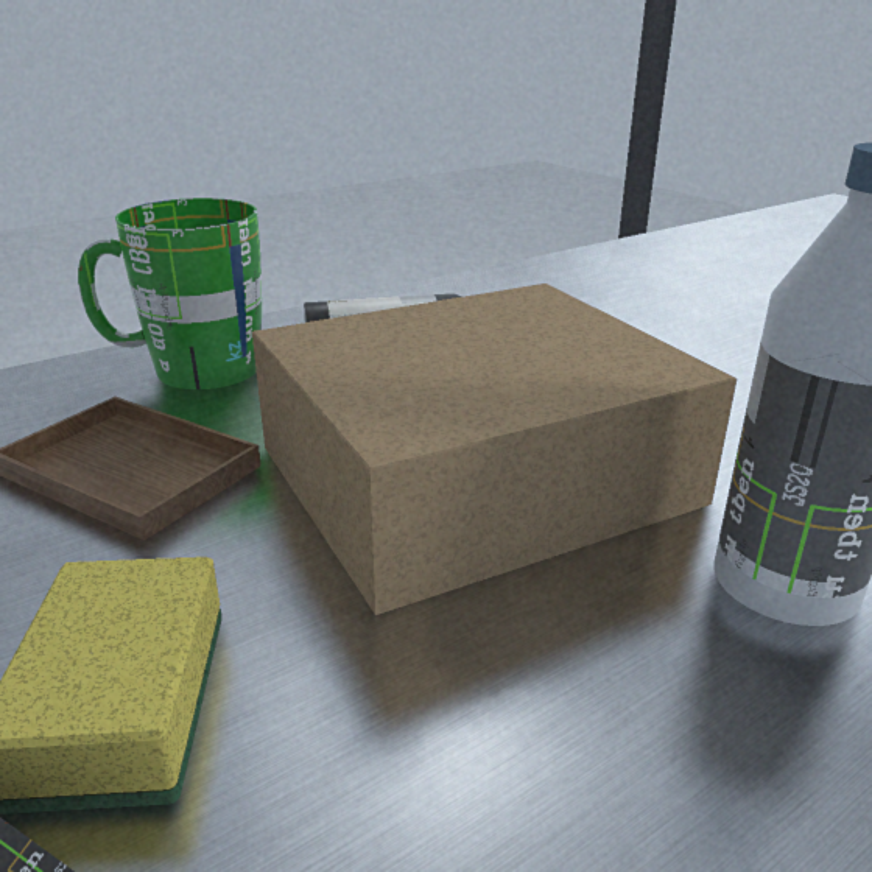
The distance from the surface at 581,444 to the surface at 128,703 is 20.5 cm.
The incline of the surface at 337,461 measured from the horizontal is 90 degrees.
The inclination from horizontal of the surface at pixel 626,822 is 0 degrees.
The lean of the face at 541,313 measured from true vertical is 90 degrees.
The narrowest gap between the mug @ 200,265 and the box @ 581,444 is 8.7 cm.
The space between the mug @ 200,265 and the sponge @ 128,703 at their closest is 22.2 cm.
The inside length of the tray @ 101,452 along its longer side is 11.2 cm.
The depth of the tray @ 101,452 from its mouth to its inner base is 1.1 cm.
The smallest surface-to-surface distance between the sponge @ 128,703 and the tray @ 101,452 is 5.7 cm.
